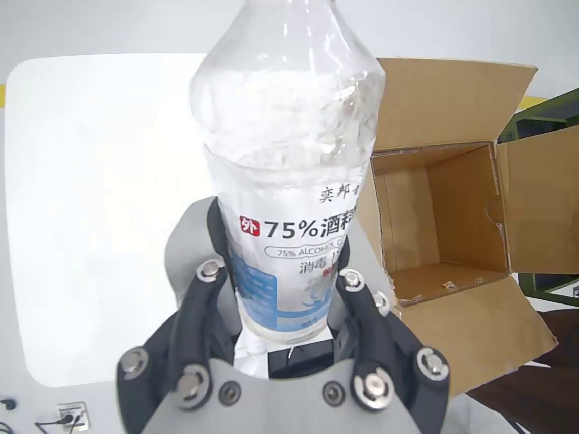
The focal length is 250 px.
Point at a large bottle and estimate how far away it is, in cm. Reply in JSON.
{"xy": [287, 93], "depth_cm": 6.3}
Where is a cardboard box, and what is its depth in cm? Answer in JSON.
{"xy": [458, 210], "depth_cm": 48.7}
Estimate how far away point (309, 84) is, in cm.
6.2
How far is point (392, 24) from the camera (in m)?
0.62
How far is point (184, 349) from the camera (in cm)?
6.7
